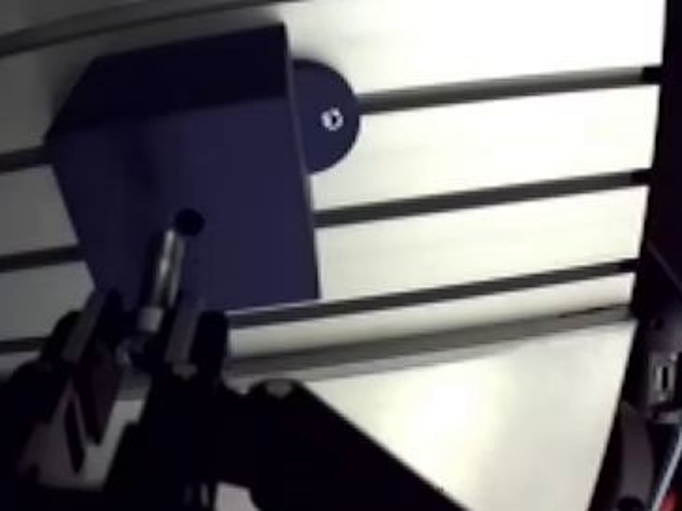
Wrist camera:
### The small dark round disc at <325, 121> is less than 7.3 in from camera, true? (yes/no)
No

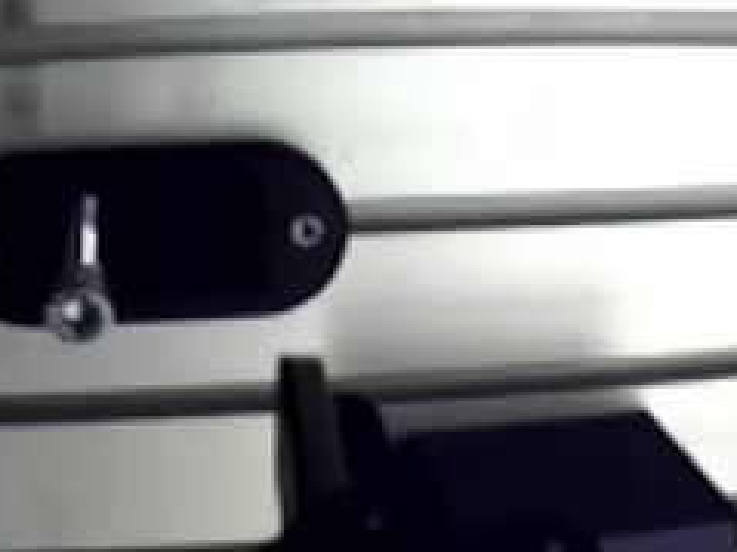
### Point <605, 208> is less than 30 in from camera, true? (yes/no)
Yes

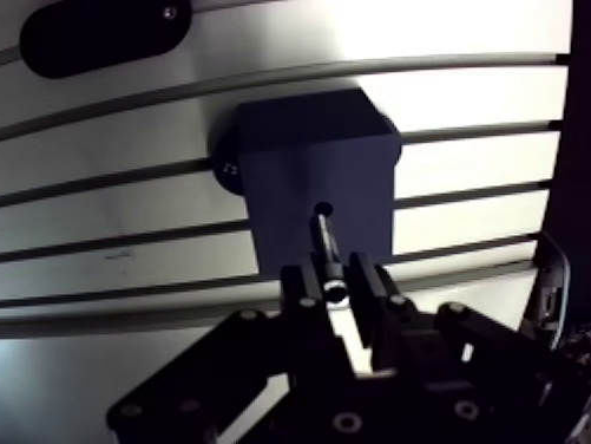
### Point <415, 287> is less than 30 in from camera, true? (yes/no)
Yes

